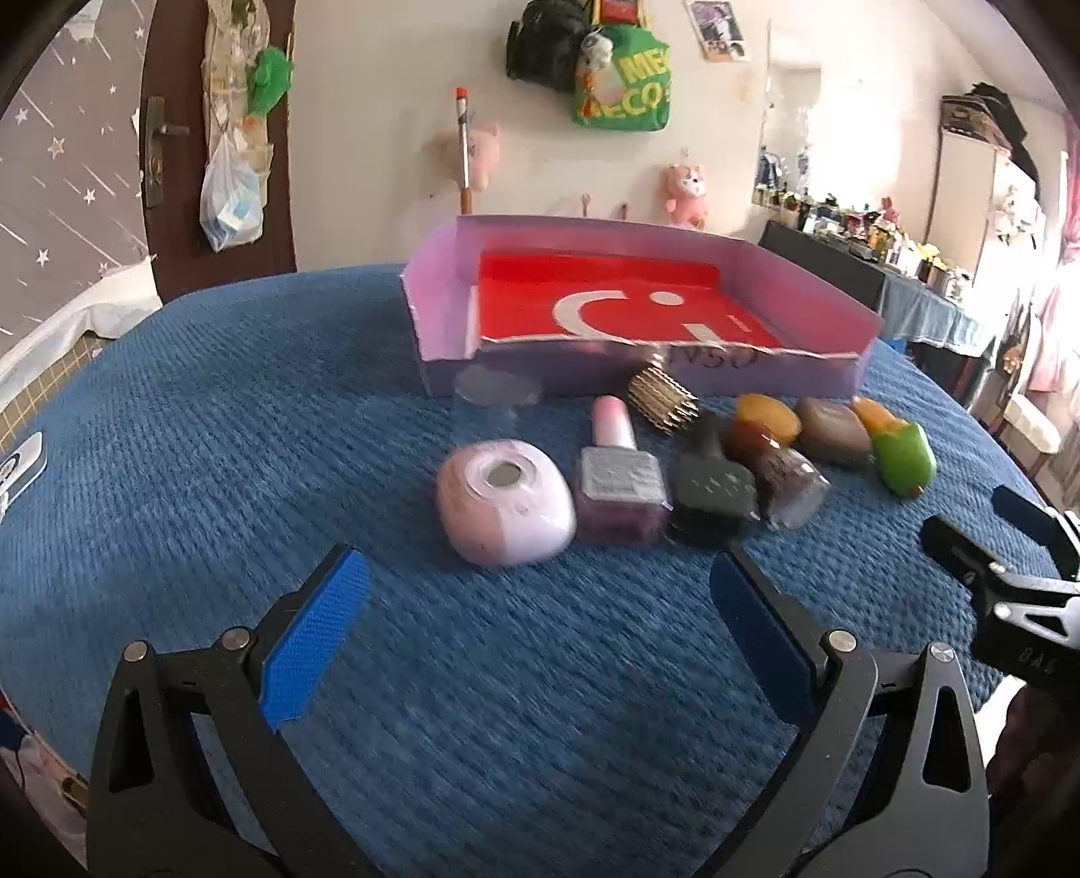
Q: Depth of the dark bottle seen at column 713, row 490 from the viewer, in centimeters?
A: about 14.5 centimeters
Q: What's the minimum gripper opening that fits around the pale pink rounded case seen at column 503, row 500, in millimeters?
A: about 45 millimeters
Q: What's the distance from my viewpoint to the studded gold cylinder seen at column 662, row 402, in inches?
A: about 7.6 inches
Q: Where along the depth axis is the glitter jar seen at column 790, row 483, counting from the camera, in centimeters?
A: about 14.3 centimeters
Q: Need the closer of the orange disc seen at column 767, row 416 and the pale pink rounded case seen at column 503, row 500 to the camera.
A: the pale pink rounded case
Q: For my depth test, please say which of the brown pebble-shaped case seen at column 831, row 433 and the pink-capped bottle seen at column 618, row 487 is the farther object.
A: the brown pebble-shaped case
